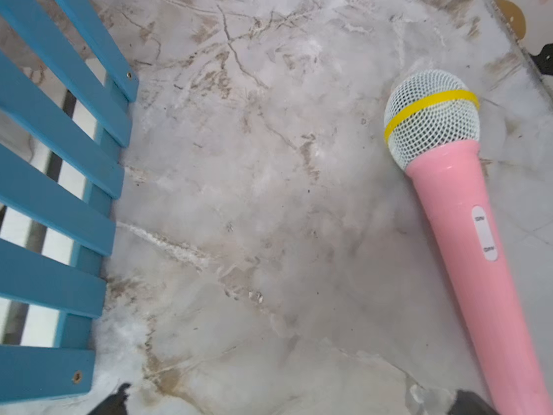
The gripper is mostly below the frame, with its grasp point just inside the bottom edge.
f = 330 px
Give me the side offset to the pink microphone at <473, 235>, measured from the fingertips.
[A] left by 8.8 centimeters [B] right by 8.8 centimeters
B
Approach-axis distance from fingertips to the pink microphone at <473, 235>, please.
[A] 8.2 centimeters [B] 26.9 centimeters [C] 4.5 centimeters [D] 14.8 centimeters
A
